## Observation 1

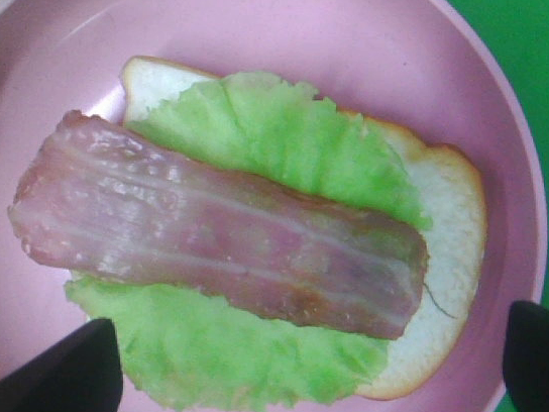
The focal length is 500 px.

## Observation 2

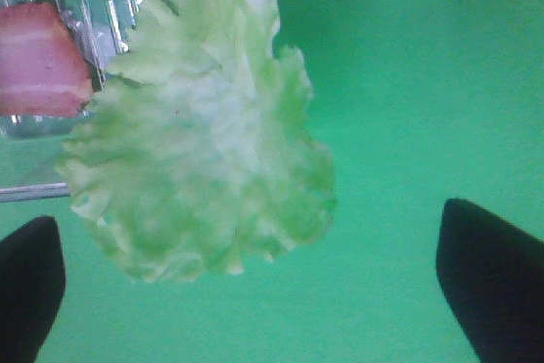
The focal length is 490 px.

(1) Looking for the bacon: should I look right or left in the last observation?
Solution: Left.
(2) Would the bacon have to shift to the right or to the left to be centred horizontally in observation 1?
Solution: Right.
